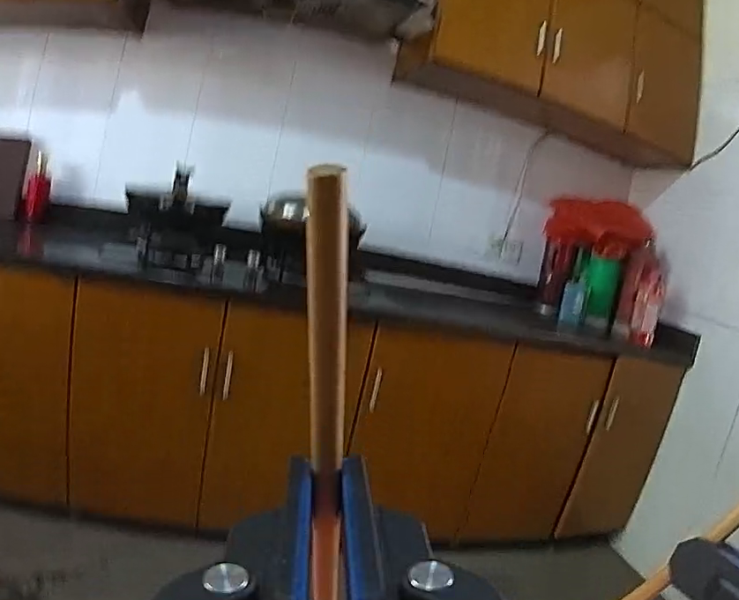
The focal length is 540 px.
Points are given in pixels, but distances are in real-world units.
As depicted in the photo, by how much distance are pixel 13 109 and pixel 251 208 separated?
0.952 m

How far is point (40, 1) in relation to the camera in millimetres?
1197

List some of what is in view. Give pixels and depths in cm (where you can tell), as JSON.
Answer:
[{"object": "counter", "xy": [108, 258], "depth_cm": 127.0}, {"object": "wooden chopstick", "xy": [326, 313]}]

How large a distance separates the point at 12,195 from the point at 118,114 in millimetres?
452

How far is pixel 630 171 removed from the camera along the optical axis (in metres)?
2.139

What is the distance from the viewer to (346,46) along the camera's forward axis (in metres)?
1.768

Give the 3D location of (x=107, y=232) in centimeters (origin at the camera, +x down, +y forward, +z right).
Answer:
(-22.9, 158.1, -83.1)

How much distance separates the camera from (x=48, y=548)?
45.22 inches

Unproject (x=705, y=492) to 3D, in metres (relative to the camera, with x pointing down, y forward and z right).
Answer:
(0.617, 1.486, 1.146)

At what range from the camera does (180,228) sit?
1.416 m

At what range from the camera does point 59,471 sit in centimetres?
124.1

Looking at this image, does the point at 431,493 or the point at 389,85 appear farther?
the point at 389,85

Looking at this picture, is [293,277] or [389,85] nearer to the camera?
[293,277]

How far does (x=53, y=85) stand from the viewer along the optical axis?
1540 mm

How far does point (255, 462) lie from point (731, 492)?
4.912ft

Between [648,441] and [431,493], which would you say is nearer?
[431,493]

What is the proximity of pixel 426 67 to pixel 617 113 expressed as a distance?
686 mm

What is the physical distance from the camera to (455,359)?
1.448 m
